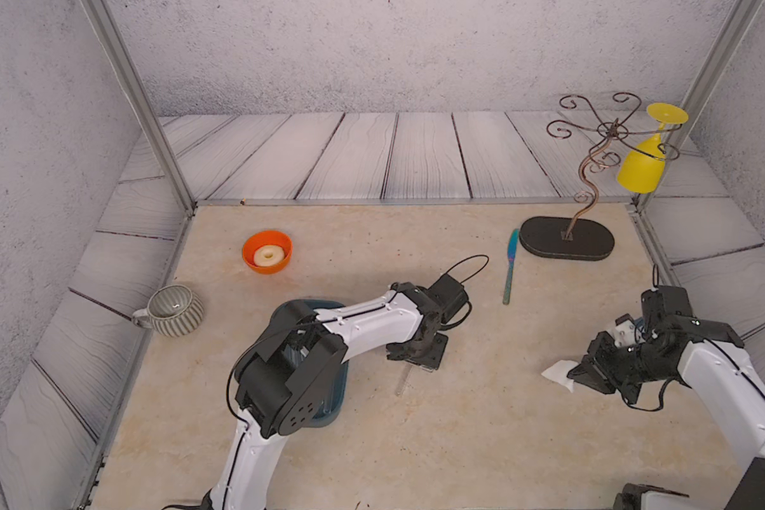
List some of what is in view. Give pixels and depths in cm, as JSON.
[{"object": "black metal cup stand", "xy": [649, 139], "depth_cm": 95.1}, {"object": "yellow plastic goblet", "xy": [642, 168], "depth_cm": 99.0}, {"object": "teal pen", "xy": [513, 245], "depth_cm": 114.2}, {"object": "orange bowl", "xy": [266, 252], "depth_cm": 108.3}]
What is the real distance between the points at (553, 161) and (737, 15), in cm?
44.4
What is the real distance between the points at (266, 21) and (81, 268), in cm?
56.8
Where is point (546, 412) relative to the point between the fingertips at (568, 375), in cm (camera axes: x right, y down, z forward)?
-2.1, 8.4, 5.8
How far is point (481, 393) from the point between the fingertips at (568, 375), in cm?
16.6
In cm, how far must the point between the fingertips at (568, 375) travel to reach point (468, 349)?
20.7
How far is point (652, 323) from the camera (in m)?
0.697
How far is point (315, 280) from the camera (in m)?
1.084
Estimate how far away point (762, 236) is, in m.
0.880
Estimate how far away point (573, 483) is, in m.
0.808
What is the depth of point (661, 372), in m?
0.673
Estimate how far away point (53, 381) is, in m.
0.772
